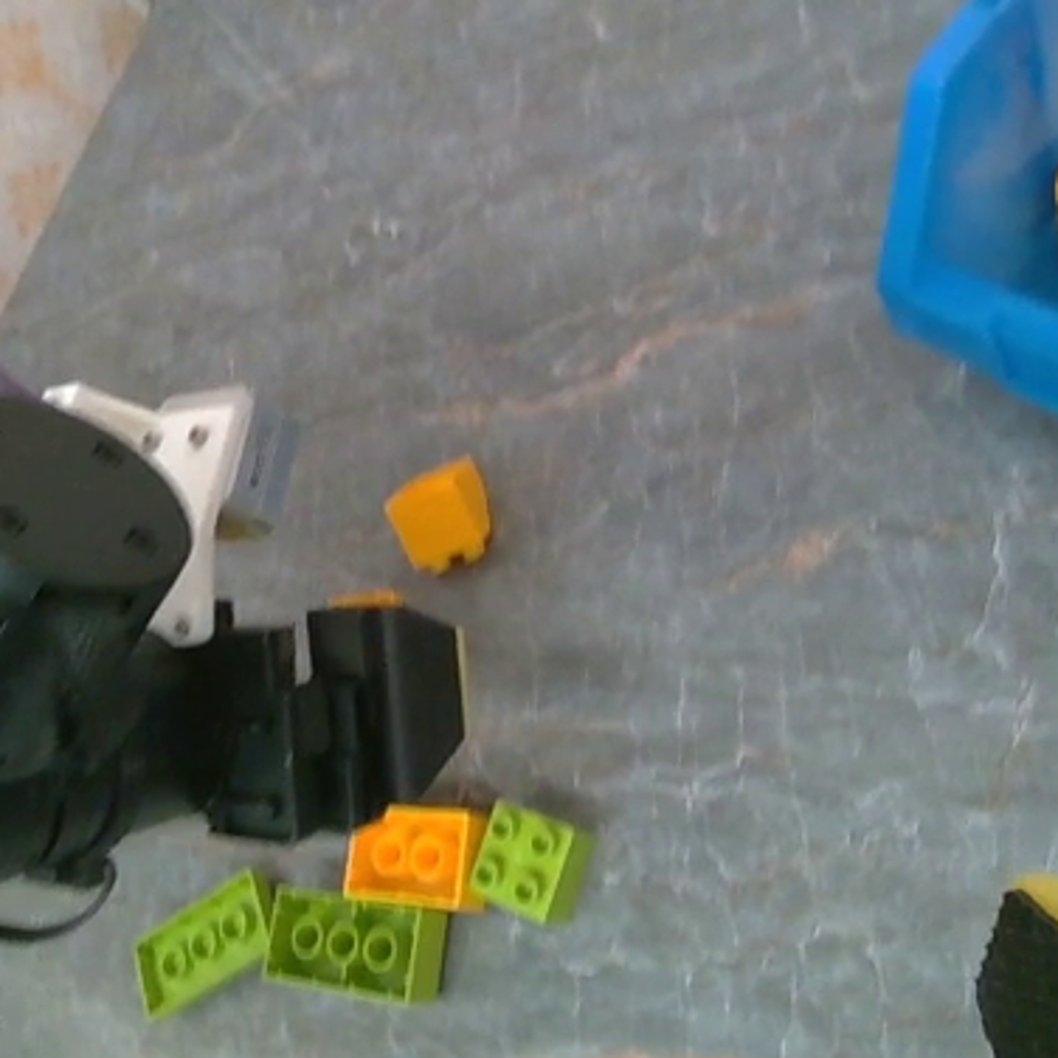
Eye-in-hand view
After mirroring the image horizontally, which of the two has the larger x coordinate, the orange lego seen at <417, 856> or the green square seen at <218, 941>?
The green square.
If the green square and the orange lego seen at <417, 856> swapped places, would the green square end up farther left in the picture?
No.
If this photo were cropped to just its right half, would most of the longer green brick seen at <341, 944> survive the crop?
No.
